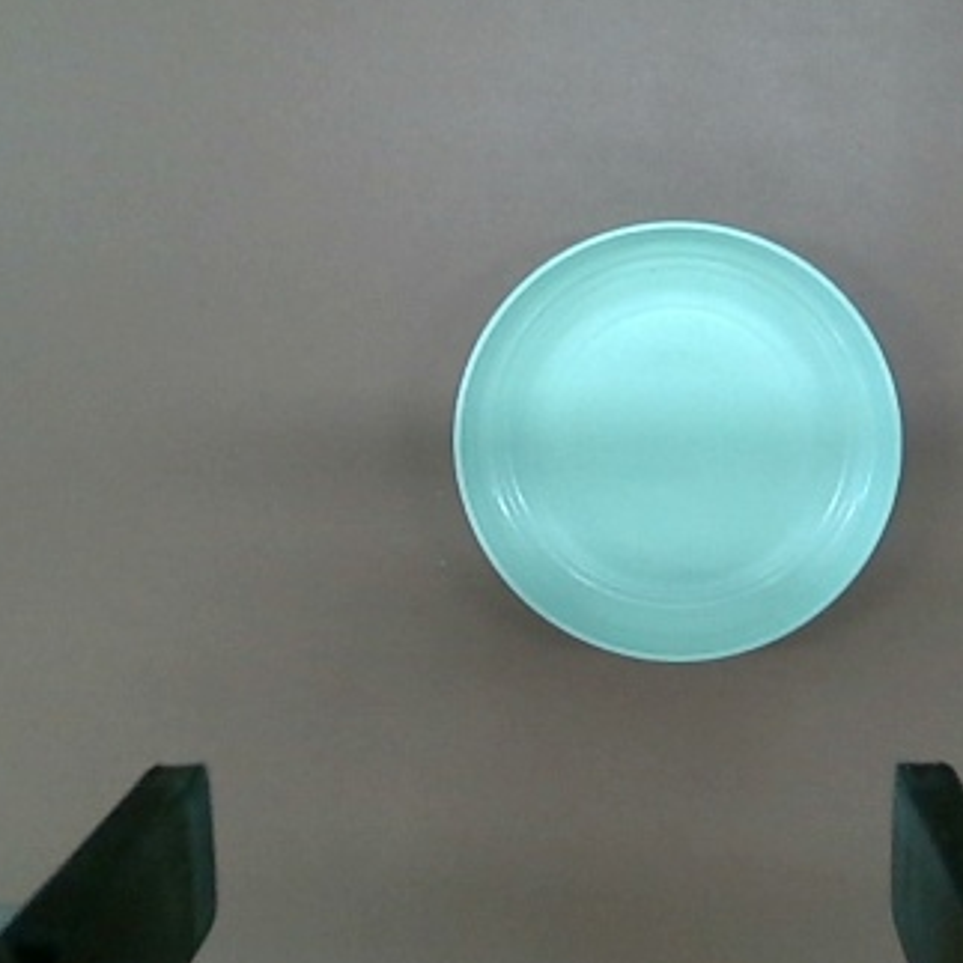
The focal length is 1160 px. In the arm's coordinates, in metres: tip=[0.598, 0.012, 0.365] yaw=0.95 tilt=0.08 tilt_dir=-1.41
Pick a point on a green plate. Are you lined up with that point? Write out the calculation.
Green plate: at (675, 412)
Where the gripper would land: (651, 375)
Offset right in the picture ≈ 0.010 m
Offset up in the picture ≈ -0.017 m
Picture right, in the arm's axes = (cos(yaw), sin(yaw)) = (cos(0.95), sin(0.95)) = (0.582, 0.813)
Picture up, in the arm's axes = (-sin(yaw), cos(yaw)) = (-0.813, 0.582)
Move = offset right × picture right + offset up × picture up = 0.010 × (0.582, 0.813) + (-0.017) × (-0.813, 0.582) = (0.020, -0.002) m
Target = tip + move = (0.598, 0.012) + (0.020, -0.002) = (0.618, 0.010) m
Distance to move = √(0.020² + (-0.002)²) = 0.02010 m
Lined up (within 0.02 m)? 0.02010 ≥ 0.02, so no
